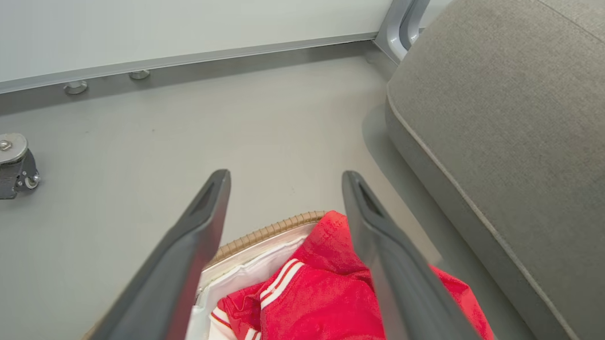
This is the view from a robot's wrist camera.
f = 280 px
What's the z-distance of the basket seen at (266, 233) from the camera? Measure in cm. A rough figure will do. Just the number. 27
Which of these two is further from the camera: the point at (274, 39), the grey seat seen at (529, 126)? point at (274, 39)
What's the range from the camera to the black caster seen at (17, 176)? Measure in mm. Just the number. 319
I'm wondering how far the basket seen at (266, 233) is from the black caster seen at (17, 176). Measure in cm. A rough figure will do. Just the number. 34
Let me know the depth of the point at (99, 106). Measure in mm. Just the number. 463
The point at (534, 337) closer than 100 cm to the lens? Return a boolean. true
